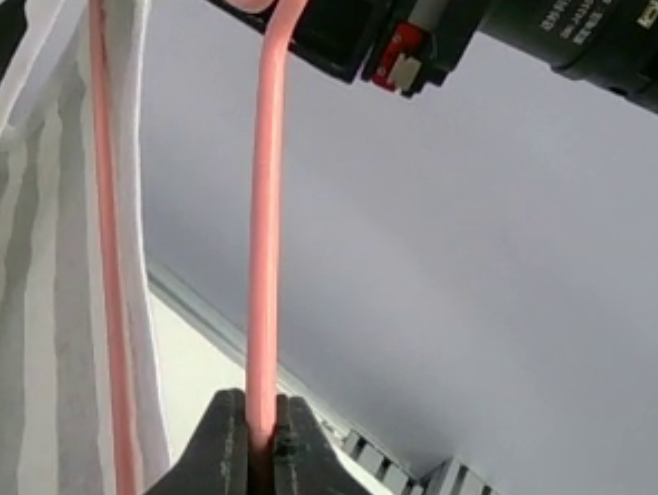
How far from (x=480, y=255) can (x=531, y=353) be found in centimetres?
10.2

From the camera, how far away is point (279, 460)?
0.108 m

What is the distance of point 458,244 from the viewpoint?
0.730m

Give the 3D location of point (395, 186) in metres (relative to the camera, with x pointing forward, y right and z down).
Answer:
(0.724, 0.054, -0.049)

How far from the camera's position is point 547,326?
73.7 cm

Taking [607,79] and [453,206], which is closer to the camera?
[607,79]

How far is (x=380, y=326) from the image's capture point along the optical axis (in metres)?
0.797

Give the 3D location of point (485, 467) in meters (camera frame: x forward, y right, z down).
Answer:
(0.831, 0.149, 0.211)

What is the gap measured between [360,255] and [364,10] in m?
0.534

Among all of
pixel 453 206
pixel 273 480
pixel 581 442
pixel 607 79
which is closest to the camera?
pixel 273 480

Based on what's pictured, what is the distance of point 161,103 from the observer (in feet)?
2.515

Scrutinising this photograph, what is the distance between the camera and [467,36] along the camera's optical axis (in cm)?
23.7

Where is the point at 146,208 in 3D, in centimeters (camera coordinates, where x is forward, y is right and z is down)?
(82.8, -17.5, -3.7)

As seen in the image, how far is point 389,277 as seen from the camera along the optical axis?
0.768 m

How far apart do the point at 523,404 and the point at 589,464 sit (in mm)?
83

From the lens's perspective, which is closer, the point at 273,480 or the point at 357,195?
the point at 273,480

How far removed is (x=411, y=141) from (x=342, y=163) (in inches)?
2.52

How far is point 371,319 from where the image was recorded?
2.612ft

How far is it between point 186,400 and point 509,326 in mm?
281

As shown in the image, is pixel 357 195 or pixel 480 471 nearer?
pixel 357 195

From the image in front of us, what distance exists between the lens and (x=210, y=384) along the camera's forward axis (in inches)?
28.64

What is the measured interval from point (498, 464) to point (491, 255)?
0.226 m

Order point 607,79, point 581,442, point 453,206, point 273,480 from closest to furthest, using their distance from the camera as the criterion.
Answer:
point 273,480 → point 607,79 → point 453,206 → point 581,442
